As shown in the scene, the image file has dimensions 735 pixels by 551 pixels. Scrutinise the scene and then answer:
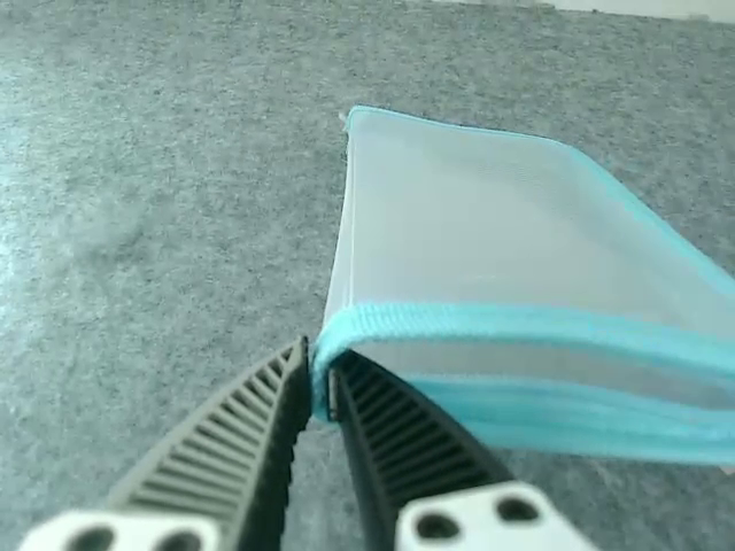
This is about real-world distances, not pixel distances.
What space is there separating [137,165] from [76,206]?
0.04 meters

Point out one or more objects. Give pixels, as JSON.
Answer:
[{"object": "pouch", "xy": [493, 241]}]

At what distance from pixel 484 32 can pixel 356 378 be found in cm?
31.5

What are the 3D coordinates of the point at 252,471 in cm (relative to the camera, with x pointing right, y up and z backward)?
(-1.8, -3.3, -8.7)

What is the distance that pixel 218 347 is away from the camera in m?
0.23

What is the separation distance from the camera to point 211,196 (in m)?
0.27

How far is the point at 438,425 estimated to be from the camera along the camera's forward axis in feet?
0.32

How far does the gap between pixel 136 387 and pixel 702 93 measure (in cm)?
36.3

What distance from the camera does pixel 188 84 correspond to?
0.32m

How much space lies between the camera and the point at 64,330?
23.1 centimetres

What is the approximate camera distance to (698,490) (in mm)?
203

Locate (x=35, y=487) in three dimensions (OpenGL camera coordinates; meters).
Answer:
(-0.123, -0.081, -0.198)

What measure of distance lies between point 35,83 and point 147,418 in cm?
22.9

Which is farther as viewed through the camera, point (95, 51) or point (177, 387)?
point (95, 51)

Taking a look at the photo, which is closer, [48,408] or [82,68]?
[48,408]

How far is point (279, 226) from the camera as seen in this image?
26.5cm

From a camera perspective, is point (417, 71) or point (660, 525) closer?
point (660, 525)

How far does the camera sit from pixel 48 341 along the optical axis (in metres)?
0.23
